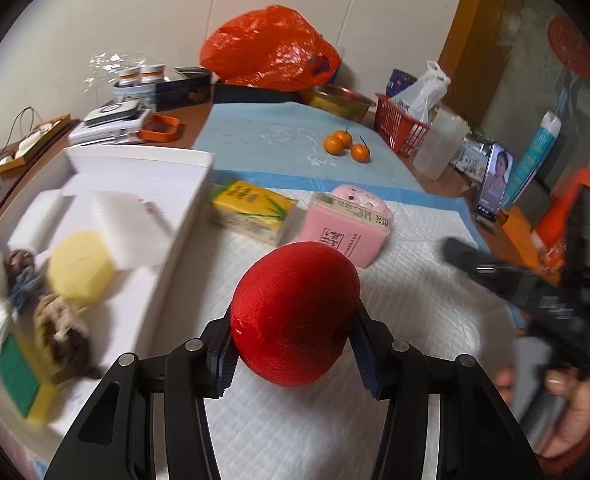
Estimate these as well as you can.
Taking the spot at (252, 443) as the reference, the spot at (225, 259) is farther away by 9.1 cm.
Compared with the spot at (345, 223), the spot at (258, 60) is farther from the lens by 20.0 cm.
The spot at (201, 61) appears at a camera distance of 39.2 cm.
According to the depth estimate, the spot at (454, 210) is 35.6 cm from the camera.
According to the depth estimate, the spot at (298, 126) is 43.4 cm from the camera.
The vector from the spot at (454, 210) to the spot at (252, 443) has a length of 44.1 cm.
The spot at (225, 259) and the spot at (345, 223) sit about 10.5 cm from each other.
